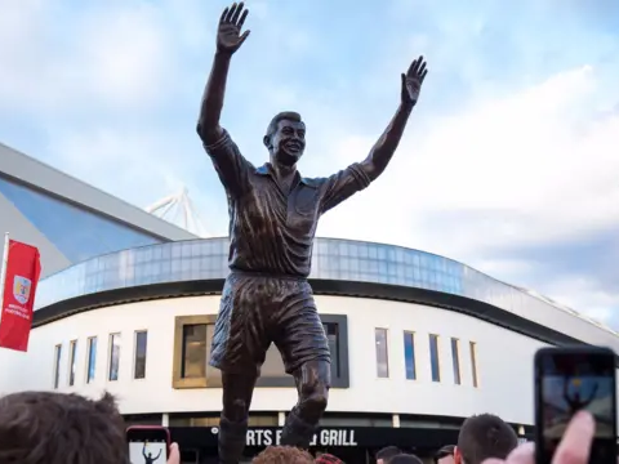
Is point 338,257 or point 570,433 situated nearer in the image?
point 570,433

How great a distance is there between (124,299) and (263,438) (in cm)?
869

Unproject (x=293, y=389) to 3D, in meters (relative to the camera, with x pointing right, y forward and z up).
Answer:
(-0.63, 27.70, -6.15)

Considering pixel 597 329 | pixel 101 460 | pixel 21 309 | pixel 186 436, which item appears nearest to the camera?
pixel 101 460

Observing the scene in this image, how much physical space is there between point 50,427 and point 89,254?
4790cm

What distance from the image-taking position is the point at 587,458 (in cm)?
91

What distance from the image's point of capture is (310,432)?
4415 mm

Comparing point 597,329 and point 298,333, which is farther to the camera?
point 597,329

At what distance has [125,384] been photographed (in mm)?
28815

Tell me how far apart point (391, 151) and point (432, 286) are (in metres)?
25.7

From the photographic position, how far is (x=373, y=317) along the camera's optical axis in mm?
29242

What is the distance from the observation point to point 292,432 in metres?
4.41

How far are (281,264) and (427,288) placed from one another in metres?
26.0

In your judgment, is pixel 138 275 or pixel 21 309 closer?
pixel 21 309

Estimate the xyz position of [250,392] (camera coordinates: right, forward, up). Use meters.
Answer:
(-0.38, 4.59, -1.04)

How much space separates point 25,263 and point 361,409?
13816 mm

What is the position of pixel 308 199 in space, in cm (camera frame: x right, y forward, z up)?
(-1, 495, 23)

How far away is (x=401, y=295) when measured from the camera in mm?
29944

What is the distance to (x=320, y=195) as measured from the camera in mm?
5038

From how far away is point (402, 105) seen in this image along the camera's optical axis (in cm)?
521

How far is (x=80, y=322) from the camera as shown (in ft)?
103

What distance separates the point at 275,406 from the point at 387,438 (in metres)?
4.48

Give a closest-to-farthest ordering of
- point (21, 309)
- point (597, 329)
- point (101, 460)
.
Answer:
point (101, 460) < point (21, 309) < point (597, 329)
